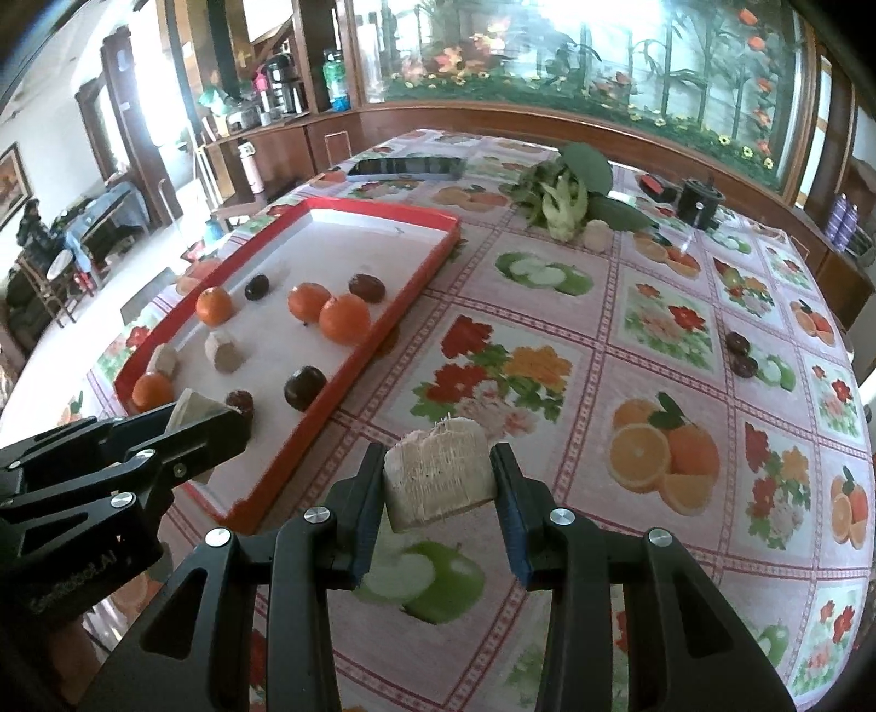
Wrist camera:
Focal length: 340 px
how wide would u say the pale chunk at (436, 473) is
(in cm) Roughly 3.3 cm.
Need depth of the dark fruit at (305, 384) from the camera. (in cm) Roughly 19.1 cm.
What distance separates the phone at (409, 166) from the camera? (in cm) Roughly 43.0 cm.
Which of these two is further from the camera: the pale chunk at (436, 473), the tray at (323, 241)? The tray.
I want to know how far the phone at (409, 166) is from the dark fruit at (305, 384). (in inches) Roughly 15.2 in.
